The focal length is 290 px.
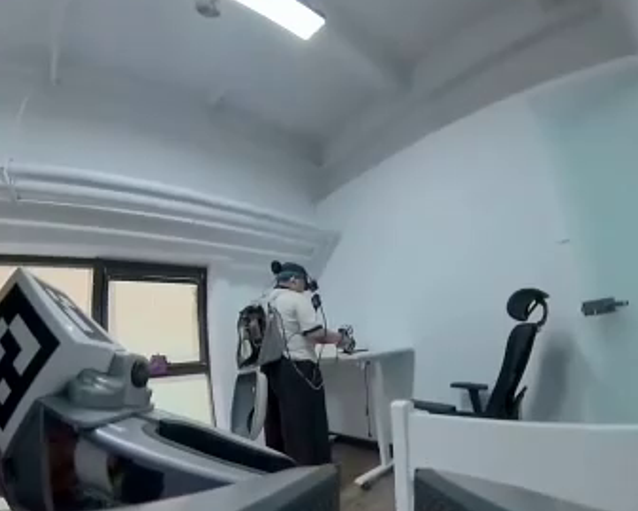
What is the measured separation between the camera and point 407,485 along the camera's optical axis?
31.3 cm

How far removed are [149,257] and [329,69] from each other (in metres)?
2.312

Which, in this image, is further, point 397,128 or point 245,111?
point 245,111

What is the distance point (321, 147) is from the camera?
353.5cm

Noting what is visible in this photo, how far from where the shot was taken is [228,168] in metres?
2.827

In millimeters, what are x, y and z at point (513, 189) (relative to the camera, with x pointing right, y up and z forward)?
(1213, 490, 1608)

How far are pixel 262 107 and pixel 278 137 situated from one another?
0.395 meters

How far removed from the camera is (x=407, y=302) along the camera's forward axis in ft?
6.962

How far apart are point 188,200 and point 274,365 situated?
1.355 metres

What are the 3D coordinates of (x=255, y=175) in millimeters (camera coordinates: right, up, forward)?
(-645, 811, 2993)

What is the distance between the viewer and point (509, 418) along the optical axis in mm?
998

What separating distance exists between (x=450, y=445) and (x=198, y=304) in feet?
8.824

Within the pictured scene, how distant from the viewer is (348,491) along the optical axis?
145.6 cm

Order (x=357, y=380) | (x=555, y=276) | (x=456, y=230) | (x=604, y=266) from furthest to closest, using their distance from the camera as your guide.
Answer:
(x=357, y=380) → (x=456, y=230) → (x=555, y=276) → (x=604, y=266)

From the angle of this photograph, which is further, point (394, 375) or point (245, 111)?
point (245, 111)

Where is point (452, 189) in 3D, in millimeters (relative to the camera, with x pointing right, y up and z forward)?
(951, 523, 1981)

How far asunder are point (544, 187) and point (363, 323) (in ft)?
5.749

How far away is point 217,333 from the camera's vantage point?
2.428 metres

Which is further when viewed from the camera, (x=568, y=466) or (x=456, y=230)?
(x=456, y=230)

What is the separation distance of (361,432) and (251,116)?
337.3 centimetres

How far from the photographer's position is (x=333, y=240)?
3.000 meters

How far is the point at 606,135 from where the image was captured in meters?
1.163

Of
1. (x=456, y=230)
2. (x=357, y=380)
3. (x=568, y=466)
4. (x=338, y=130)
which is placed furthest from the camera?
(x=338, y=130)
